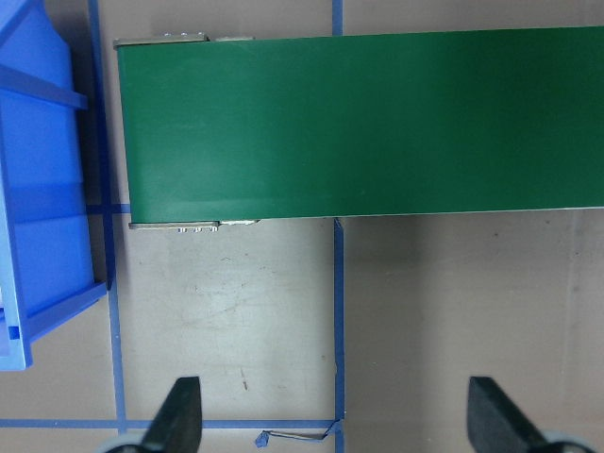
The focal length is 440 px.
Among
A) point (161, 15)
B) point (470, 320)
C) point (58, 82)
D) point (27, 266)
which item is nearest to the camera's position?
point (27, 266)

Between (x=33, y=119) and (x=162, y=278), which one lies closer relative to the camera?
(x=33, y=119)

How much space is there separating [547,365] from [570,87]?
0.283 metres

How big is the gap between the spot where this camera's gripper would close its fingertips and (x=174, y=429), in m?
0.065

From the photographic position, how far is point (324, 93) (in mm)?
369

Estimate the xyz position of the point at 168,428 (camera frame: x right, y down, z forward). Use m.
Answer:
(-0.035, 0.052, 0.113)

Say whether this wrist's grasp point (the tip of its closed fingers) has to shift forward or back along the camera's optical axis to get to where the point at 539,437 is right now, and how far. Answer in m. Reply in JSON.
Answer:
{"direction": "back", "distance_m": 0.049}

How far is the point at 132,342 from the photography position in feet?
1.535

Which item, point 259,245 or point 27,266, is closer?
point 27,266

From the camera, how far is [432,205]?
1.232 ft

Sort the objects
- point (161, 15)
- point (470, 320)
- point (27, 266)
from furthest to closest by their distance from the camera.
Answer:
point (470, 320)
point (161, 15)
point (27, 266)

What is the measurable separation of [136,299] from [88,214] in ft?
0.331

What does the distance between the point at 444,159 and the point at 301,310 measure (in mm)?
209

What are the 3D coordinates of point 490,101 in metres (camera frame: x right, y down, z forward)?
(0.156, -0.107, 0.367)

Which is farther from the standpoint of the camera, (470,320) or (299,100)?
(470,320)

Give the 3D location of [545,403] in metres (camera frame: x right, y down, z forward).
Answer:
(0.258, 0.188, 0.467)

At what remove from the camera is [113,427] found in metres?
0.480

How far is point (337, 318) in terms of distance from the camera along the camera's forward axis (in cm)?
46.0

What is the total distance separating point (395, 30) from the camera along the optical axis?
423 mm

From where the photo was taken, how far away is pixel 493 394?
0.129m

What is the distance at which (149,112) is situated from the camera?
37.2 cm

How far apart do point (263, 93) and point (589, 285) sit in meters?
0.380

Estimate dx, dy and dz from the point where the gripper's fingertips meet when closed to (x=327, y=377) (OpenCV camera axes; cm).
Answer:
(1.3, 10.3, 30.8)

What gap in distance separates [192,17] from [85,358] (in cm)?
37.1

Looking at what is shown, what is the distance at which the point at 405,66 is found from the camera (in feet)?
1.197

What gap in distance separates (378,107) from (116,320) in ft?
1.128

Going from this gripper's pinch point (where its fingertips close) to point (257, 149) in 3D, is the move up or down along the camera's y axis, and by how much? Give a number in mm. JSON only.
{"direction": "up", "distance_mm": 125}
